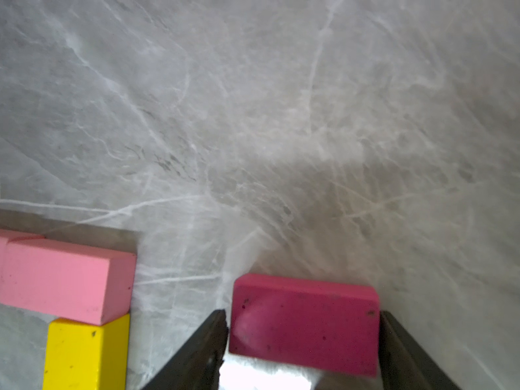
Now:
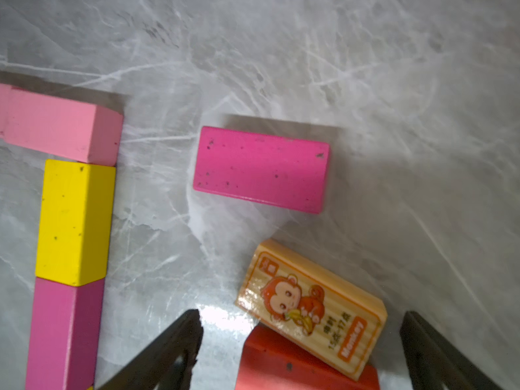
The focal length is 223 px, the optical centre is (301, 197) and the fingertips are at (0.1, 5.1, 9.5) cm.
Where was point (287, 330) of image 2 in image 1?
out of view
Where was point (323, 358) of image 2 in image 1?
out of view
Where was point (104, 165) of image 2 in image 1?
[117, 318]
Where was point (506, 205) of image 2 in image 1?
out of view
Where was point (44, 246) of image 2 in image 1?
out of view
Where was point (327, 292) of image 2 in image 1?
out of view
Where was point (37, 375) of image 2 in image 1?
out of view
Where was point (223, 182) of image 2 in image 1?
[263, 346]
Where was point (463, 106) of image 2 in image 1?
[504, 235]
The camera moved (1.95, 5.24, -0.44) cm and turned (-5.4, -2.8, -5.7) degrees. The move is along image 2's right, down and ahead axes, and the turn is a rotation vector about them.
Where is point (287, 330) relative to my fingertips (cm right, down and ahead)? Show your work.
In image 1: out of view, so can't triangulate
Depth by eye ≈ 9.8 cm
Right of the camera ≈ -0.6 cm
Down from the camera ≈ 5.5 cm
From the fingertips = (right, down, depth) − fingertips = (-0.6, 5.5, 9.8) − (0.1, 5.1, 9.5) = (-0.7, 0.4, 0.3) cm
If I closed now, would that point be between the fingertips? yes
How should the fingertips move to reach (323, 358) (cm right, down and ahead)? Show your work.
In image 1: out of view, so can't triangulate
Depth by eye ≈ 9.5 cm
Right of the camera ≈ 0.9 cm
Down from the camera ≈ 6.4 cm
From the fingertips = (right, down, depth) − fingertips = (0.9, 6.4, 9.5) − (0.1, 5.1, 9.5) = (0.8, 1.3, 0.0) cm
If I closed now, would that point be between the fingertips? maybe
